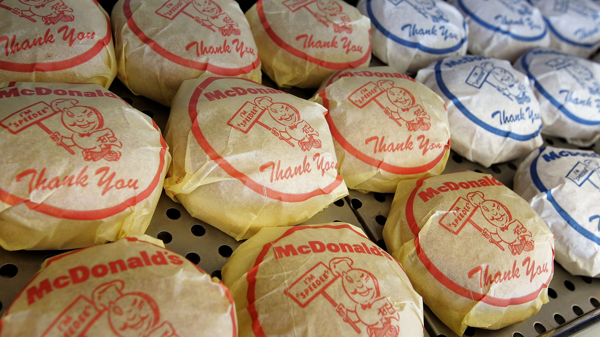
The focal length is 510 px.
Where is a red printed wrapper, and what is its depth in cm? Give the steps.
Location: (249, 156)
Opposite edges: (170, 122), (346, 194)
Size in the image = √((346 − 170)² + (194 − 122)²) = 190 px
Real size ≈ 10.5 cm
Depth = focal length × real size ÷ size in the image = 510 × 10.5 ÷ 190 = 28.2 cm
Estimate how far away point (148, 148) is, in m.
0.261
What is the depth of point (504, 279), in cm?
28.4
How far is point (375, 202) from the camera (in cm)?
33.9
